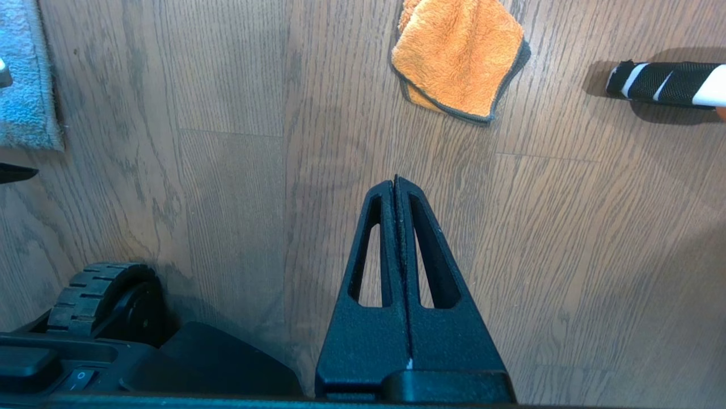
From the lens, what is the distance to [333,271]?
504 millimetres

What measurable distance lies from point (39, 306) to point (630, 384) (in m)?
0.917

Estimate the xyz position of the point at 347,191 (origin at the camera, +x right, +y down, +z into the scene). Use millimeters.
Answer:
(-18, -19, 459)

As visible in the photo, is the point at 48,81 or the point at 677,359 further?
the point at 677,359

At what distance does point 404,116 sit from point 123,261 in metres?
0.441

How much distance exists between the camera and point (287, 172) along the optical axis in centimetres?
45.5

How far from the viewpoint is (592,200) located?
44.9cm

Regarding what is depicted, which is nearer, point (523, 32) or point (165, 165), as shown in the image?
point (523, 32)

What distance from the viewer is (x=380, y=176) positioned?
44.9 cm

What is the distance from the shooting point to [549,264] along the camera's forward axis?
48.4cm

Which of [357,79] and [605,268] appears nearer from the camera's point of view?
[357,79]

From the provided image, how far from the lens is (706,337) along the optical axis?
518mm

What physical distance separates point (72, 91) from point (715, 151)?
76.6 cm

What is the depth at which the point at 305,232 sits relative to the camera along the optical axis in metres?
0.484

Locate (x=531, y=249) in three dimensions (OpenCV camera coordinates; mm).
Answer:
(222, 57, 476)

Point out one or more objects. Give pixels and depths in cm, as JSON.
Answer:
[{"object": "cloth", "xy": [460, 56], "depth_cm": 36.1}]

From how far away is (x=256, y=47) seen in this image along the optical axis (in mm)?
405

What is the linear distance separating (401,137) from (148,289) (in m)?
0.384
